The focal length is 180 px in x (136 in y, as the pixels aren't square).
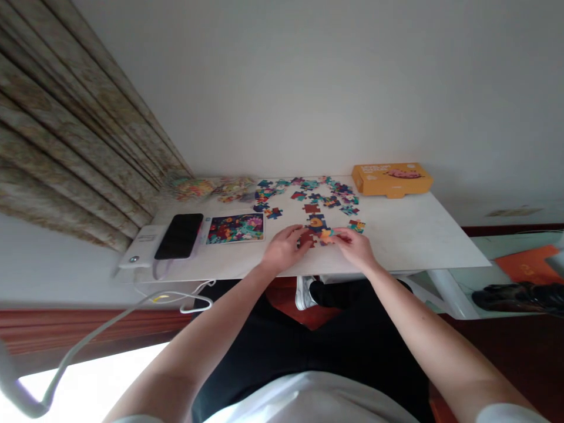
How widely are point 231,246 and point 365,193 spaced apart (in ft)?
1.500

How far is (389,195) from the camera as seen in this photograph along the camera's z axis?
57.0cm

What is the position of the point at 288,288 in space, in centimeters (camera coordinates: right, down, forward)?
(4.0, 60.4, 107.7)

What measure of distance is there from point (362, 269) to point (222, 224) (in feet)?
1.351

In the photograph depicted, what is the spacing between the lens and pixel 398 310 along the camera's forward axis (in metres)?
0.302

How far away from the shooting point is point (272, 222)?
54.9 centimetres

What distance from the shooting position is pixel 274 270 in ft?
1.260

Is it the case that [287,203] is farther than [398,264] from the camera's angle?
Yes

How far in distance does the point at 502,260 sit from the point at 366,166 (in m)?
0.729

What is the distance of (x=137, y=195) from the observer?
53.2 centimetres

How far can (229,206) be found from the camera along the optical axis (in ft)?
2.004

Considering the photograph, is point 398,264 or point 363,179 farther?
point 363,179

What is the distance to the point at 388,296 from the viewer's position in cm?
32.1

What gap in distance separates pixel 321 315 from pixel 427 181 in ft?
2.913

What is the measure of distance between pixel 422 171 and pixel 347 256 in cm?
47.4

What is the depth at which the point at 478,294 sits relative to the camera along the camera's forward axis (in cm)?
55.8

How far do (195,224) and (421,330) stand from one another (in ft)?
1.833

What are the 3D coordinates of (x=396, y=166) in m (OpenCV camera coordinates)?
(0.402, -0.210, 0.608)

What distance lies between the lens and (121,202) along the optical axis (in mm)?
462

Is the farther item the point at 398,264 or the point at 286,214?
the point at 286,214

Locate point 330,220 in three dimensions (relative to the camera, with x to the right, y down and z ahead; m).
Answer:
(0.144, 0.037, 0.530)
